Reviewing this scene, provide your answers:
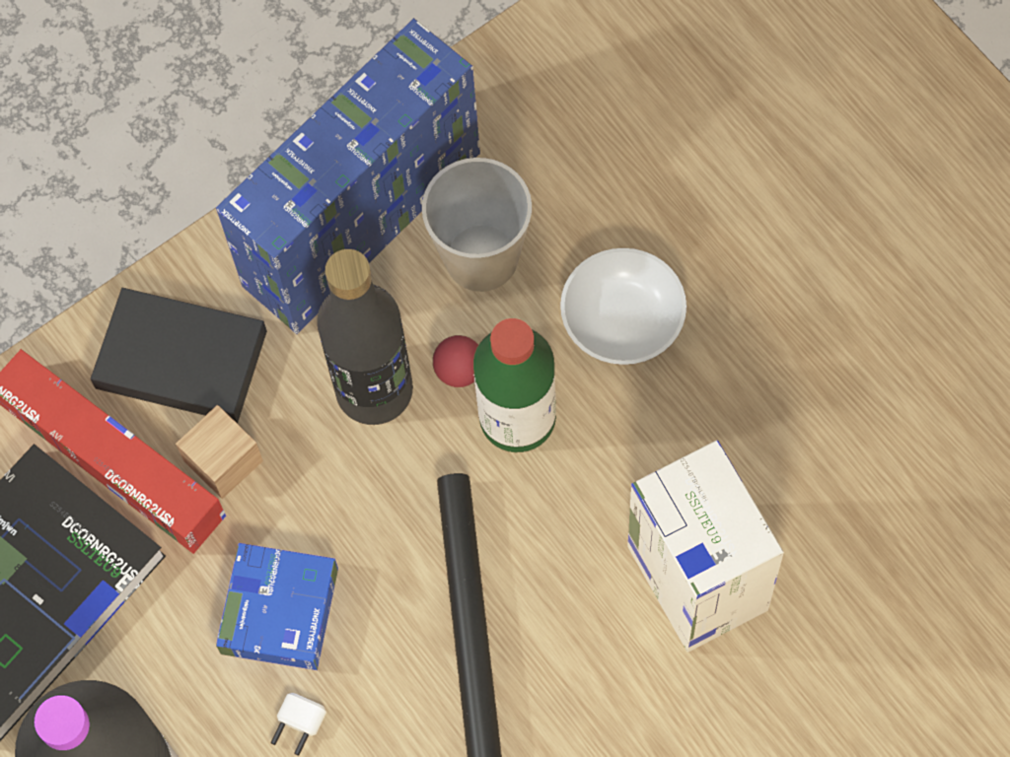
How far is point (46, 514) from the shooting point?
1.836m

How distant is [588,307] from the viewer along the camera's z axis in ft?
6.239

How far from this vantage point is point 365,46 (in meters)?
2.679

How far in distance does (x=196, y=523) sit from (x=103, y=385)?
14.8 centimetres

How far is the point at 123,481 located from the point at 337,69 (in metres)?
0.948

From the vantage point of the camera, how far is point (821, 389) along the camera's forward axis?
6.160 feet

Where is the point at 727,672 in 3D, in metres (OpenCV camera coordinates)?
(0.162, 0.215, 1.802)

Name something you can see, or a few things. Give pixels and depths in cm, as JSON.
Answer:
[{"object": "plug", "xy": [299, 718], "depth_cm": 178.4}, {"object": "bowl", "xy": [623, 306], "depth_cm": 190.2}]

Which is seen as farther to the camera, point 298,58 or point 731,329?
point 298,58

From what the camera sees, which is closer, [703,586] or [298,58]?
[703,586]

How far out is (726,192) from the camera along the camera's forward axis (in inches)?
76.30

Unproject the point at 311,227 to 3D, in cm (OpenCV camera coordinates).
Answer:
(-14.0, -10.9, 178.1)

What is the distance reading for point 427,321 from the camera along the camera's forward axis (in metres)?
1.907

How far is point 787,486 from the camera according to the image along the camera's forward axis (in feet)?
6.074

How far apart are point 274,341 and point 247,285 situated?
48 mm

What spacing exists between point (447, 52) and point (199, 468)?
0.358 m

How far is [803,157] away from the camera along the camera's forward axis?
1.947m

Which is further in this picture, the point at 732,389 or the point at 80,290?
the point at 80,290
